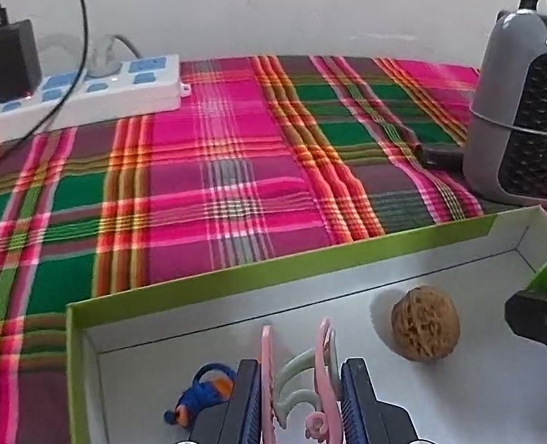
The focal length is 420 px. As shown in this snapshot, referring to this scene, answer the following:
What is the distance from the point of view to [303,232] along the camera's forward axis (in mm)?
226

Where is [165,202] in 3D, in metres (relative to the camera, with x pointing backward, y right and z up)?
(-0.241, -0.063, 0.012)

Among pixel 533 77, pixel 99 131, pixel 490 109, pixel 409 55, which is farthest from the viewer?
pixel 409 55

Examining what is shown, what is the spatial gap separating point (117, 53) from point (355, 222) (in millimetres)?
284

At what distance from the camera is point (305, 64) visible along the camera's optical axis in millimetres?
422

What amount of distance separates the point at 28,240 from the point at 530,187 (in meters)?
0.310

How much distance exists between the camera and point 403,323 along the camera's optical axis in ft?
0.531

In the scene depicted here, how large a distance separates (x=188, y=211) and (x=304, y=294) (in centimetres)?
9.1

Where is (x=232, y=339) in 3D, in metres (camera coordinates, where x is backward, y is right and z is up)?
(-0.173, -0.018, -0.050)

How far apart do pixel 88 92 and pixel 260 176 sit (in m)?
0.171

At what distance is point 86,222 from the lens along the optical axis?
227 mm

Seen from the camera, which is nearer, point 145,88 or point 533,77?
point 533,77

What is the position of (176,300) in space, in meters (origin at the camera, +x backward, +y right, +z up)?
(-0.159, -0.038, -0.030)

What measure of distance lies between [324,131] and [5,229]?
0.779 ft

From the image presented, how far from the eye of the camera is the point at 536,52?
0.602 ft

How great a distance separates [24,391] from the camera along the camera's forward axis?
0.484ft

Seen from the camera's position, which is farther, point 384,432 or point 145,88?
point 145,88

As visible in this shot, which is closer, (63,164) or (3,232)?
(3,232)

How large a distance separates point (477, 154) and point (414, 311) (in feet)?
0.431

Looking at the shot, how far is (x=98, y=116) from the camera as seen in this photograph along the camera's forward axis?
31.7 cm

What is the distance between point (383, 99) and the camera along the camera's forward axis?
1.204ft

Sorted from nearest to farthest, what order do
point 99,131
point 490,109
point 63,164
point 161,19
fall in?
point 490,109
point 63,164
point 99,131
point 161,19

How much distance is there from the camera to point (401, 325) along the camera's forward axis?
16.3 centimetres
